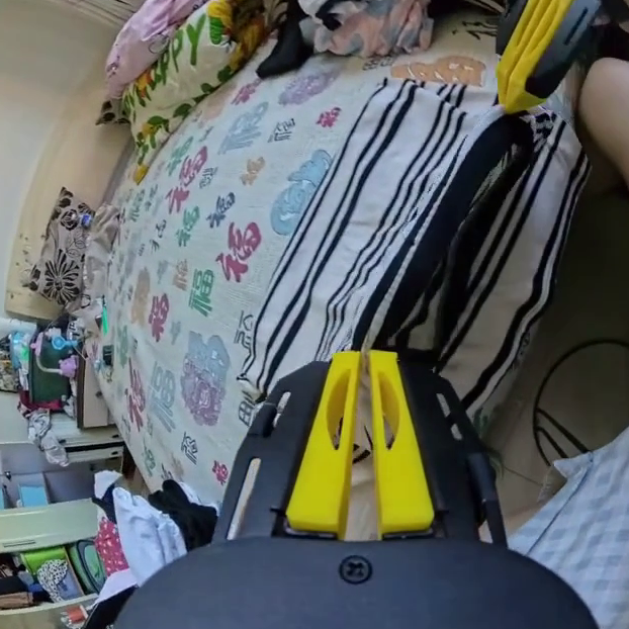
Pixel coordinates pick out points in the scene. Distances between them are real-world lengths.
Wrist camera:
The distance separating the spot at (339, 96) and the spot at (177, 195) is roughly 55.6 cm.
The z-distance from the camera to the spot at (339, 96) is 45.8 cm.
Of the spot at (287, 498) and the spot at (177, 195), the more distant from the viewpoint is the spot at (177, 195).
For the spot at (259, 157) versus the spot at (213, 153), the deeper object is the spot at (213, 153).
Of the spot at (270, 110) and the spot at (294, 471), the lower depth value goes to the spot at (294, 471).
Between the spot at (259, 157) and the spot at (287, 498), the distance is 62.9 cm.
